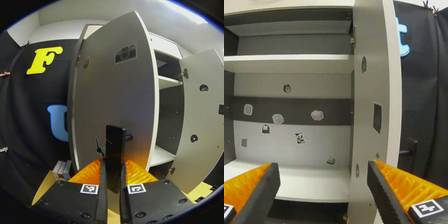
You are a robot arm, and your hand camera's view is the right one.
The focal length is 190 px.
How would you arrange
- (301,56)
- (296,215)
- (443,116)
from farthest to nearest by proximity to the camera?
(443,116) → (296,215) → (301,56)

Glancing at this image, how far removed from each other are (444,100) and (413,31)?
0.25 metres

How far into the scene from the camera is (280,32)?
0.30 meters

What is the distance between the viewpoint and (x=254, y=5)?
18.6 centimetres

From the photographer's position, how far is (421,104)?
0.48 metres

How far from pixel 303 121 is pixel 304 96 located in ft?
0.18

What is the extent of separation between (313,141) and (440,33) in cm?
52.9

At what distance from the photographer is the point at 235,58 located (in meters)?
0.20

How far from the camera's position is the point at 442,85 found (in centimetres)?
47.2

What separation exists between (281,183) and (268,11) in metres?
0.28

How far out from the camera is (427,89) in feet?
1.57

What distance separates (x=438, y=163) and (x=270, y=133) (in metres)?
0.45

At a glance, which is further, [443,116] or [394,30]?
[443,116]

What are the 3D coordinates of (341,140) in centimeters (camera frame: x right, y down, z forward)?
(1.1, 6.2, 34.7)

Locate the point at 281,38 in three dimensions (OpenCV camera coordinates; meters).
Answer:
(-0.105, -0.159, 0.318)

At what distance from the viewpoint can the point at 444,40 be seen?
1.533ft

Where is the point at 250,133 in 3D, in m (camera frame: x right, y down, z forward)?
(-0.165, 0.054, 0.334)

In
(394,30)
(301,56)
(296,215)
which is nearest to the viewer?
(394,30)

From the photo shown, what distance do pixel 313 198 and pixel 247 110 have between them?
0.725 ft

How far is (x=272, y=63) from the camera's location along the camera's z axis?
0.23m

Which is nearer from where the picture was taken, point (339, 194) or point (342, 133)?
point (339, 194)

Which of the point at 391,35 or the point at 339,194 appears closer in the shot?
the point at 391,35

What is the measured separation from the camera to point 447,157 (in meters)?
0.43
